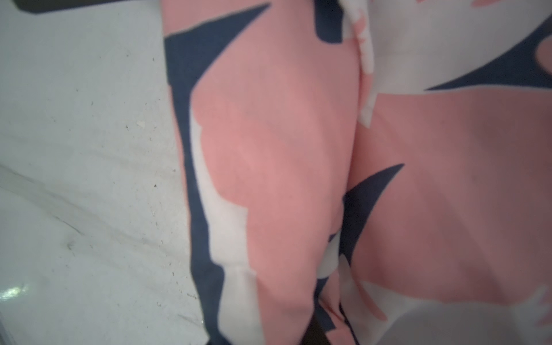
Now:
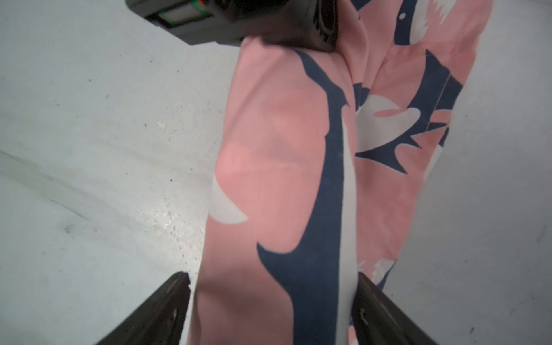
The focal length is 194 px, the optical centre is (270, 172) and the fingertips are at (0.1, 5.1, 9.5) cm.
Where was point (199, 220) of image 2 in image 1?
[185, 230]
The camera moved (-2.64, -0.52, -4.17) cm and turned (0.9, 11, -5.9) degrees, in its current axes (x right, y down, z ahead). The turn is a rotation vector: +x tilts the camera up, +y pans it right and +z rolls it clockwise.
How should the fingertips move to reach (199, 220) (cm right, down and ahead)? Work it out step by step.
In image 1: (185, 230)
Lens distortion: small
Without the rotation = (185, 230) rotated by (-0.9, -11, 5.9) degrees = (129, 228)
Disparity in x = 129 - 199 = -70 px
Pixels from centre = 129 - 270 = -141 px
Depth = (focal length * move right - pixels from centre * move ahead) / disparity = (194 * (-2.64) - (-141) * (-4.17)) / (-70) = (-512.16 - 587.97) / (-70) = -1100.13 / (-70) = 15.7 cm
Right of the camera: about -5.8 cm
Down from the camera: about 3.6 cm
Offset = (right, down, depth) - fingertips = (-5.8, 3.6, 15.7) - (0.1, 5.1, 9.5) = (-5.9, -1.5, 6.2) cm
Between the fingers? no
